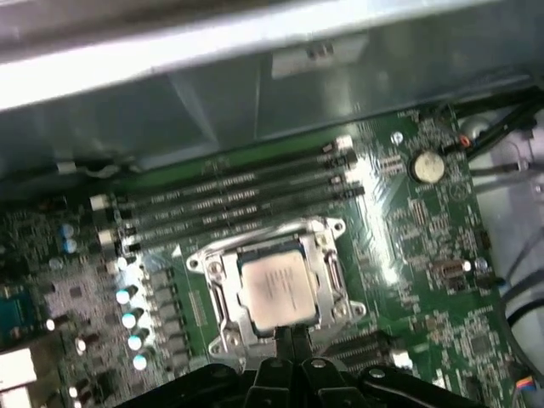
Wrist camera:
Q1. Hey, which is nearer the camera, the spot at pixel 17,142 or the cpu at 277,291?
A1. spot at pixel 17,142

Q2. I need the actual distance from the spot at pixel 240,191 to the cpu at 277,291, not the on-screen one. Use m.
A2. 0.066

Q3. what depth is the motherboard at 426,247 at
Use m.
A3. 0.221

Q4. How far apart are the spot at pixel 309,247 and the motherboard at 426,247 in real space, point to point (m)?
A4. 0.079

